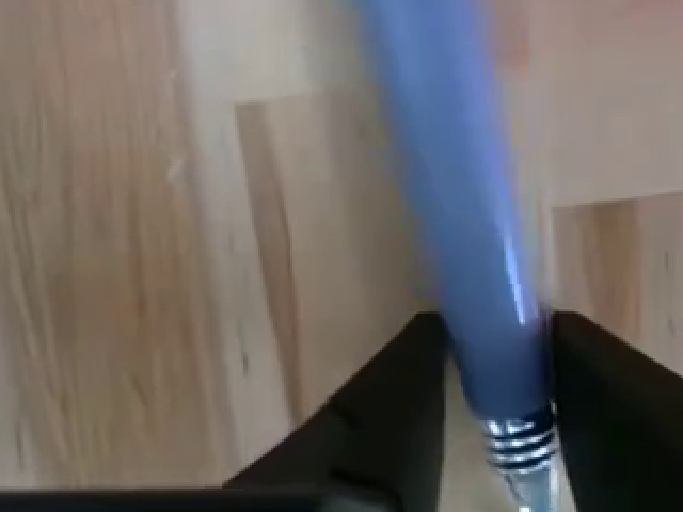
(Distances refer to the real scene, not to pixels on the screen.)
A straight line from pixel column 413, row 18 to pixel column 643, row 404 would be 2.2in long.
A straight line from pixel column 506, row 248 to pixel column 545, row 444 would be 1.2in long.
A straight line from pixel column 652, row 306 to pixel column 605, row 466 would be 1.1in long.
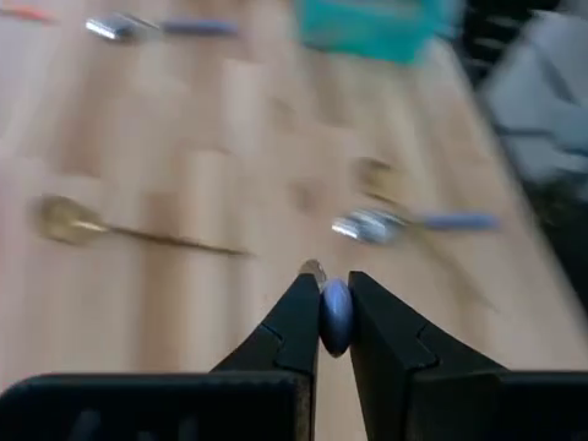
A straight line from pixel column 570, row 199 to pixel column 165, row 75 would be 17.7in long.
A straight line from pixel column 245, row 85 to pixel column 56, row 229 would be 9.9in long.
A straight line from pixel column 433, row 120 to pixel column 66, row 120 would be 15.9in long.
